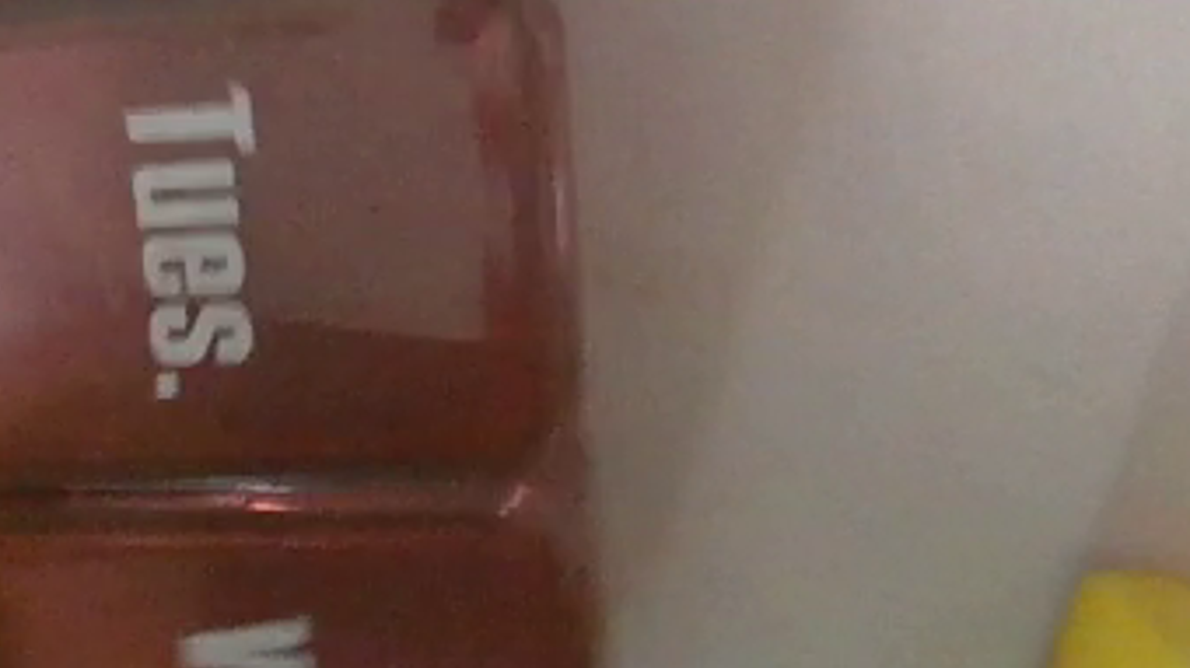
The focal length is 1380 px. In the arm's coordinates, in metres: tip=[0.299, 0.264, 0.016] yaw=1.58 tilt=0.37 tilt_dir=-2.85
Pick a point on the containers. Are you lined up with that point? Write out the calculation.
Containers: pixel (190, 215)
Going straight down, the gripper lands at: (534, 634)
Error right in the picture ≈ -0.016 m
Error up in the picture ≈ 0.032 m
Picture right, in the arm's axes = (cos(yaw), sin(yaw)) = (cos(1.58), sin(1.58)) = (-0.009, 1.000)
Picture up, in the arm's axes = (-sin(yaw), cos(yaw)) = (-1.000, -0.009)
Move = error right · picture right + error up · picture up = -0.016 · (-0.009, 1.000) + 0.032 · (-1.000, -0.009) = (-0.032, -0.016) m
Target = tip + move = (0.299, 0.264) + (-0.032, -0.016) = (0.267, 0.248) m
Distance to move = √((-0.032)² + (-0.016)²) = 0.036 m
Lined up (within 0.02 m)? 0.036 ≥ 0.02, so no
